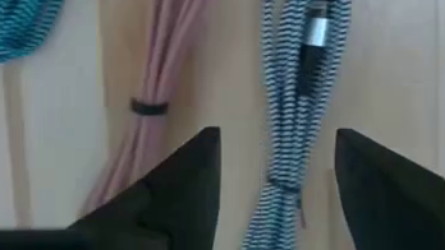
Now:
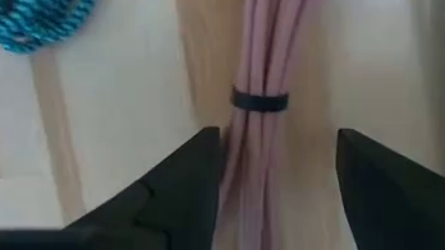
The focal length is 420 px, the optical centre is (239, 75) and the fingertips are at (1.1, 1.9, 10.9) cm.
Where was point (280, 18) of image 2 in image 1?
[168, 54]
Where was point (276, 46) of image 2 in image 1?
[164, 72]
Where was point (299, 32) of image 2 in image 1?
[178, 62]
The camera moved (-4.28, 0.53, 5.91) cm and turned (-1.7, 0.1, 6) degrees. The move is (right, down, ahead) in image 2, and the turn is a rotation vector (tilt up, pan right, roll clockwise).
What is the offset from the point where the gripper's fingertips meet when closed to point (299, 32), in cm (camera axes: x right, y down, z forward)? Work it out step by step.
Same point in image 1: (178, 62)
Lens distortion: small
Corrected for the turn = (178, 62) rotated by (1.7, -0.1, -6) degrees = (176, 56)
Disparity in x = 176 - 299 = -123 px
Pixels from centre = 176 - 239 = -63 px
Depth = (focal length × move right - pixels from centre × move ahead) / disparity = (420 × (-4.28) - (-63) × 5.91) / (-123) = (-1797.6 - (-372.33)) / (-123) = -1425.27 / (-123) = 11.6 cm
Right of the camera = (x - centre x) × depth / focal length = (299 - 239) × 11.6 / 420 = 1.7 cm
Down from the camera = (y - centre y) × depth / focal length = (32 - 75) × 11.6 / 420 = -1.2 cm
Offset = (right, down, depth) - fingertips = (1.7, -1.2, 11.6) - (1.1, 1.9, 10.9) = (0.6, -3.1, 0.7) cm
Would closing now pinch that exact spot? no
